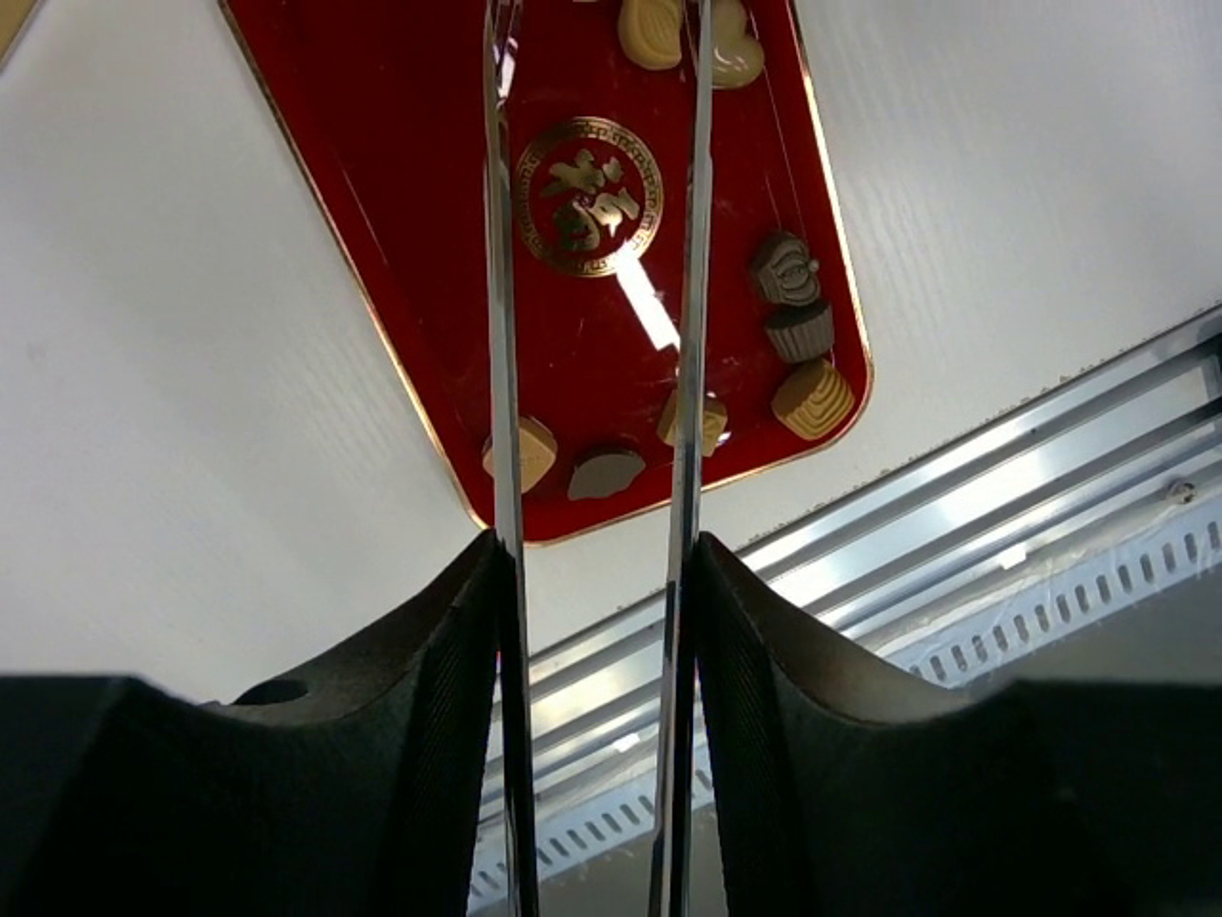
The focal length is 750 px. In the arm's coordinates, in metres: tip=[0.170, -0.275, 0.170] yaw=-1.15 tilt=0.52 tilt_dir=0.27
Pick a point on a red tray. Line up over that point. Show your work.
Red tray: at (371, 81)
Where the gripper would land: (566, 366)
Gap right in the image ≈ -0.064 m
Gap up in the image ≈ 0.100 m
Image right, in the arm's axes = (cos(yaw), sin(yaw)) = (cos(-1.15), sin(-1.15)) = (0.408, -0.913)
Image up, in the arm's axes = (-sin(yaw), cos(yaw)) = (0.913, 0.408)
Move = gap right × image right + gap up × image up = -0.064 × (0.408, -0.913) + 0.100 × (0.913, 0.408) = (0.065, 0.099) m
New position = tip + move = (0.170, -0.275) + (0.065, 0.099) = (0.235, -0.176) m
Length of the move = √(0.065² + 0.099²) = 0.118 m
Lined up to begin with (within 0.02 m)? 0.118 ≥ 0.02, so no
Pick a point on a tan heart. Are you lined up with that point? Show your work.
Tan heart: at (736, 48)
Where the gripper would land: (566, 366)
Gap right in the image ≈ 0.057 m
Gap up in the image ≈ 0.110 m
Image right, in the arm's axes = (cos(yaw), sin(yaw)) = (cos(-1.15), sin(-1.15)) = (0.408, -0.913)
Image up, in the arm's axes = (-sin(yaw), cos(yaw)) = (0.913, 0.408)
Move = gap right × image right + gap up × image up = 0.057 × (0.408, -0.913) + 0.110 × (0.913, 0.408) = (0.124, -0.007) m
New position = tip + move = (0.170, -0.275) + (0.124, -0.007) = (0.294, -0.282) m
Length of the move = √(0.124² + (-0.007)²) = 0.124 m
Lined up (within 0.02 m)? 0.124 ≥ 0.02, so no
